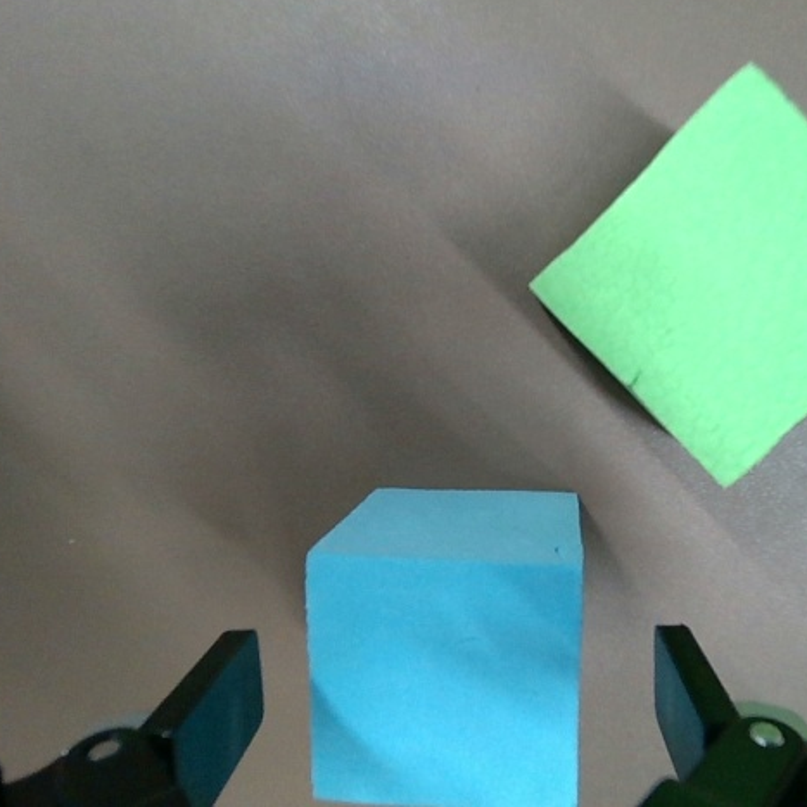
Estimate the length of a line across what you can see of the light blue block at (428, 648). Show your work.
True span ≈ 5.7 cm
Opposite edges: (310, 648), (579, 648)
Span in the image = 579 − 310 = 269 px
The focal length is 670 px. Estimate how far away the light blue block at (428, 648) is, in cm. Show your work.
Depth = focal length × true span ÷ span in the image = 670 × 5.7 ÷ 269 = 14.2 cm
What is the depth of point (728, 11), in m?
0.18
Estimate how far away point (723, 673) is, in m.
0.20
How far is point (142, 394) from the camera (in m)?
0.20
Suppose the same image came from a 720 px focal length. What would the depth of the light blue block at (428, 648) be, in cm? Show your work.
Depth = focal length × true span ÷ span in the image = 720 × 5.7 ÷ 269 = 15.3 cm
